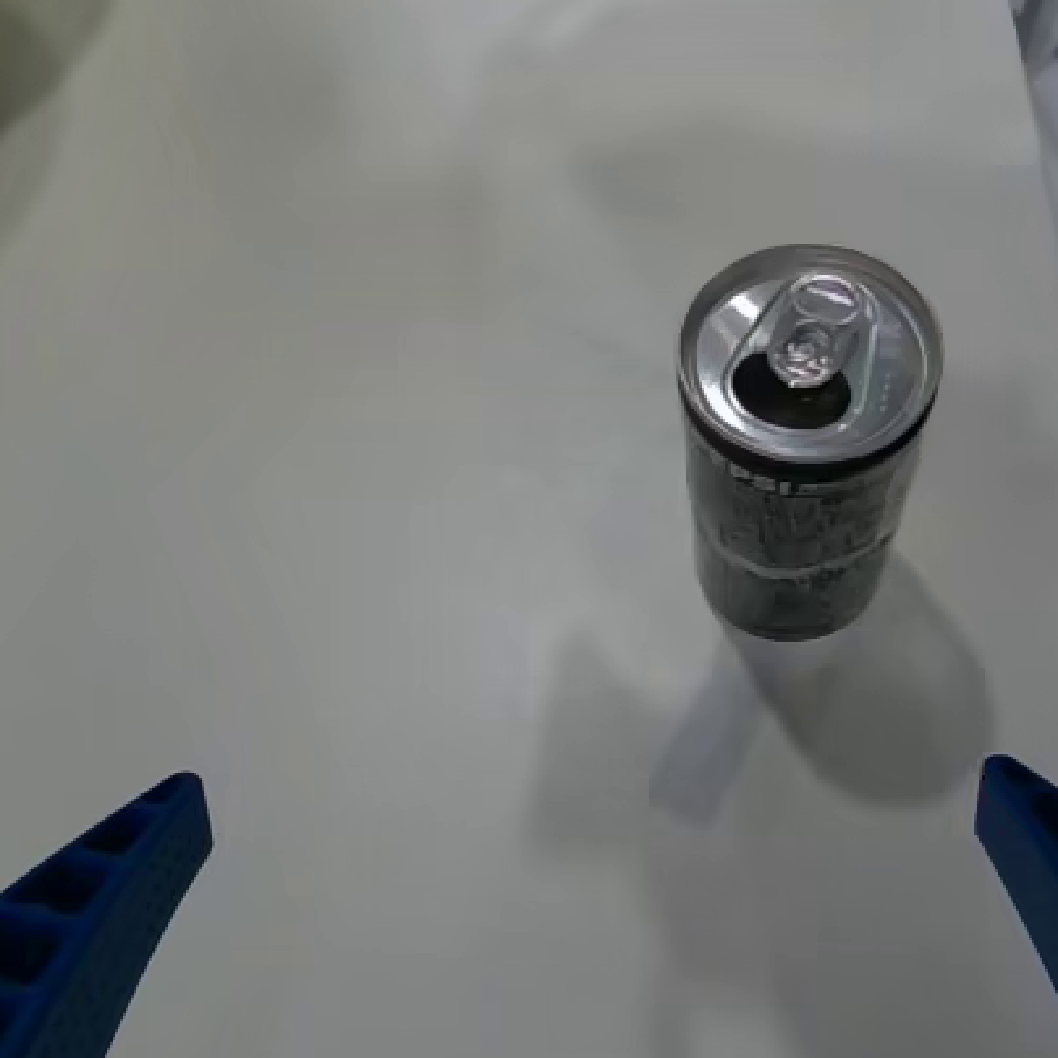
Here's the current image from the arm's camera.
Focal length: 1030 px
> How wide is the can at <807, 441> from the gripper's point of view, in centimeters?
Roughly 4.6 centimeters
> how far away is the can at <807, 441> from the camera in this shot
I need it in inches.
Roughly 7.8 inches
